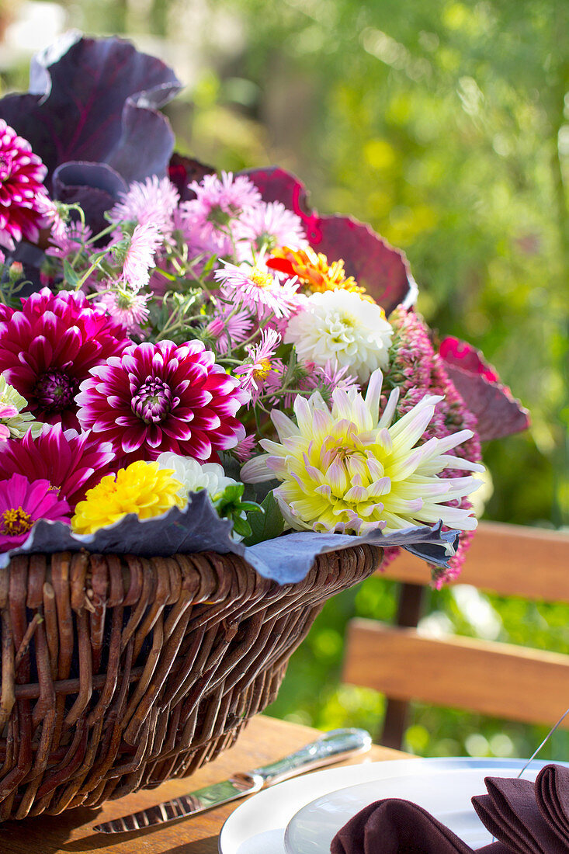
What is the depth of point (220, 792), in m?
1.26
